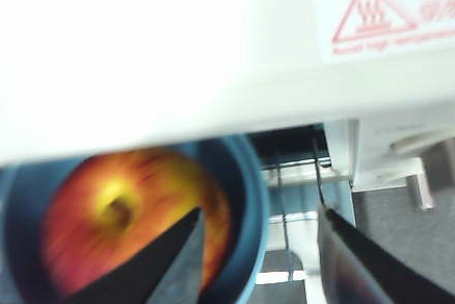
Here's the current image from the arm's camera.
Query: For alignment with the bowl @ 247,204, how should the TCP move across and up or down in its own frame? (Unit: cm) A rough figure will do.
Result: 1 left, 3 down
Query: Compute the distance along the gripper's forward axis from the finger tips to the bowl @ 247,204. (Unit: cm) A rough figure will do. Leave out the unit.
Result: 6
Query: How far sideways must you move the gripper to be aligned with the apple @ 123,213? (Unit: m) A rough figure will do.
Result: 0.06 left
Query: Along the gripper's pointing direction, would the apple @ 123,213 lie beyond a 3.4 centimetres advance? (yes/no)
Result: yes
